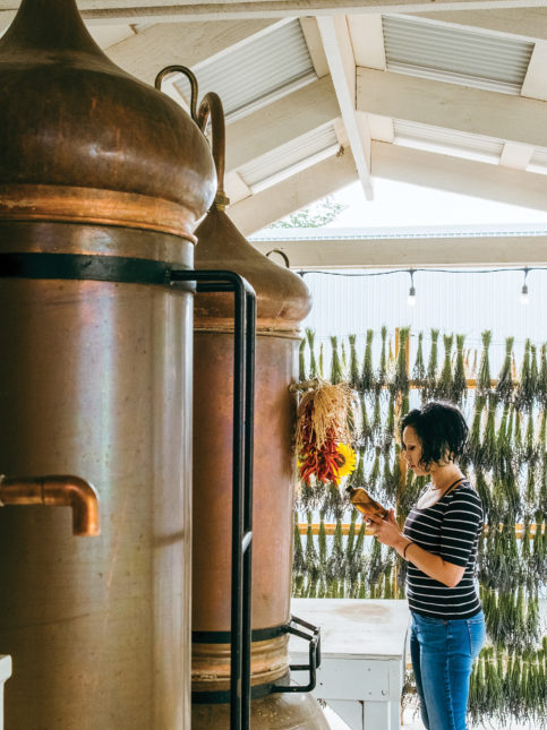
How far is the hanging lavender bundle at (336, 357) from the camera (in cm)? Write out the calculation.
Edge pixels: (336, 337), (335, 383)
Actual size ≈ 24.0 cm
Size in pixels = sqrt((336 - 335)^2 + (383 - 337)^2) = 46 px
Focal length ≈ 1040 px
Depth = focal length * actual size / size in pixels = 1040 * 24.0 / 46 = 542.6 cm
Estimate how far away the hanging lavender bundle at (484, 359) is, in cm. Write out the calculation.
Edge pixels: (484, 331), (484, 395)
Actual size ≈ 32.1 cm
Size in pixels = 395 - 331 = 64 px
Depth = focal length * actual size / size in pixels = 1040 * 32.1 / 64 = 521.6 cm
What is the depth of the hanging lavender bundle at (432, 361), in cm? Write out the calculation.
Edge pixels: (436, 329), (429, 400)
Actual size ≈ 36.2 cm
Size in pixels = sqrt((436 - 429)^2 + (400 - 329)^2) = 71 px
Depth = focal length * actual size / size in pixels = 1040 * 36.2 / 71 = 530.3 cm
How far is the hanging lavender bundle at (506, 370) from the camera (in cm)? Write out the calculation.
Edge pixels: (513, 338), (499, 400)
Actual size ≈ 31.7 cm
Size in pixels = sqrt((513 - 499)^2 + (400 - 338)^2) = 64 px
Depth = focal length * actual size / size in pixels = 1040 * 31.7 / 64 = 515.1 cm
